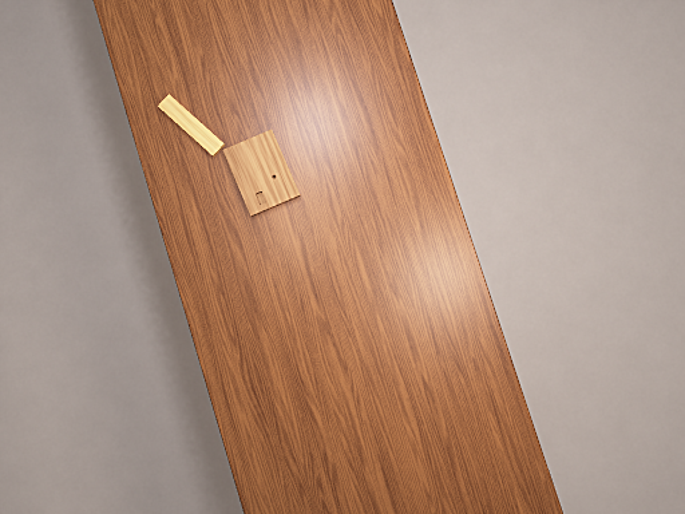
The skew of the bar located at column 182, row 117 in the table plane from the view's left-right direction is 42°.
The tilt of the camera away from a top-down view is 5°.
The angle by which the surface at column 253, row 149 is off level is 0°.
